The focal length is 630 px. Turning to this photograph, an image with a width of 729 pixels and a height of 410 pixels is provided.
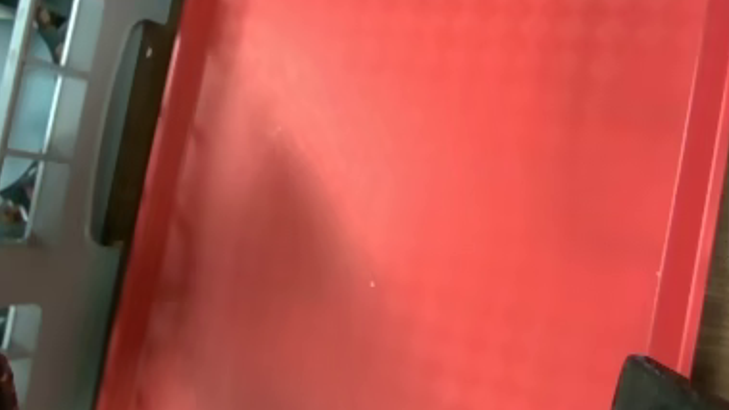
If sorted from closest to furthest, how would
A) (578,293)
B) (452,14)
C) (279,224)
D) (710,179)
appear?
(710,179)
(578,293)
(452,14)
(279,224)

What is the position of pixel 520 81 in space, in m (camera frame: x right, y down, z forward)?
(0.077, -0.062, 0.315)

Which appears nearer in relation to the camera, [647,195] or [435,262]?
[647,195]

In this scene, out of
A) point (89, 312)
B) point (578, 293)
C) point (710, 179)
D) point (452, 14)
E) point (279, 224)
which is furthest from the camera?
point (89, 312)

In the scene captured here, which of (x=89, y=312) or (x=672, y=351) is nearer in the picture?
(x=672, y=351)

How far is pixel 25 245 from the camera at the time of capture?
1.102 ft

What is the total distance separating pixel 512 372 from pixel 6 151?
278mm

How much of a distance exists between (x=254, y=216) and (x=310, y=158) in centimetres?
4.8

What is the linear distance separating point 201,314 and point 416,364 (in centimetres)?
13.3

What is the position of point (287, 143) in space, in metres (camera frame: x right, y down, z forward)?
(-0.045, -0.036, 0.359)

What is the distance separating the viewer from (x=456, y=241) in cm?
32.1

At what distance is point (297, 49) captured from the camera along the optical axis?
36.0 cm

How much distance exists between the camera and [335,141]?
1.142ft

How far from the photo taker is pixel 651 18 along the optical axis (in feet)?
0.971

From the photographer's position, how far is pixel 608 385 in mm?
294

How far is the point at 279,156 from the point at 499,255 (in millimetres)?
134

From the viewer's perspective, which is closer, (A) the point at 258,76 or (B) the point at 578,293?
(B) the point at 578,293

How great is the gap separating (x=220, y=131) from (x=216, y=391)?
0.502ft

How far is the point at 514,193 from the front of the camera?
313mm

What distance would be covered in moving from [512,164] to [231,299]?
6.92 inches

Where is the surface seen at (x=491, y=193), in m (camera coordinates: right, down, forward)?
(0.062, -0.006, 0.317)

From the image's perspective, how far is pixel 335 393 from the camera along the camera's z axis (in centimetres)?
33.9

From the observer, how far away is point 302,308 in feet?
1.144
